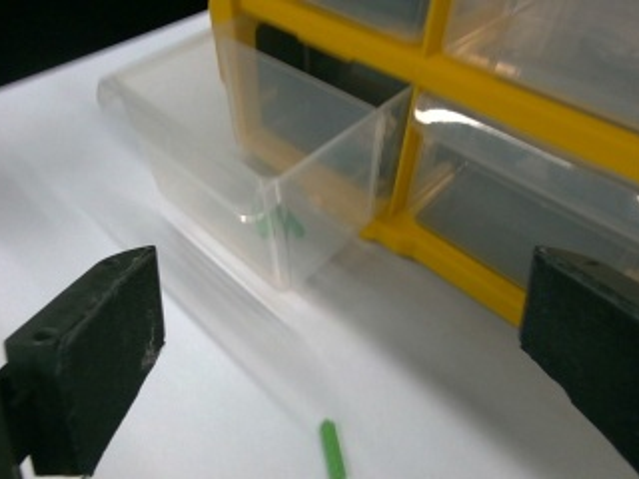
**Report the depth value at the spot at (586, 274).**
Approx. 0.082m

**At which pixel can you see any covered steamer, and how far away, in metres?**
Not found

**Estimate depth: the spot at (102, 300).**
Approx. 0.071m

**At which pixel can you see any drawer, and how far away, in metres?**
(260, 158), 0.294m

